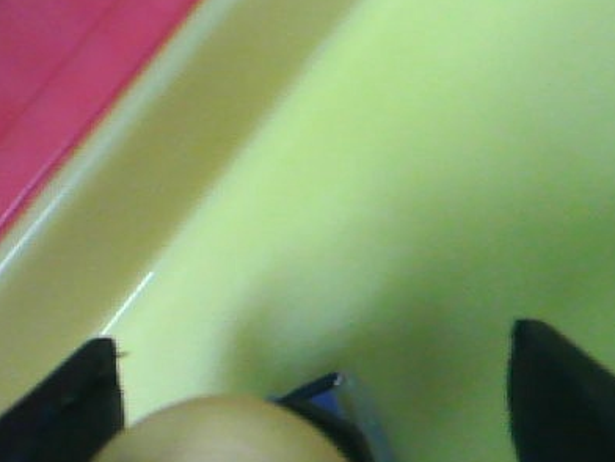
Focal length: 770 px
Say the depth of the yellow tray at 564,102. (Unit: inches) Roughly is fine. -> 6 in
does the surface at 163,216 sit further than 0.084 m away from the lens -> Yes
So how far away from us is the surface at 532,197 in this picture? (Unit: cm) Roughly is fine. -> 16 cm
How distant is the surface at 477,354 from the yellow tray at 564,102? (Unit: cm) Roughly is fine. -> 6 cm
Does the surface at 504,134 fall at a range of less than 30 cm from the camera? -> Yes
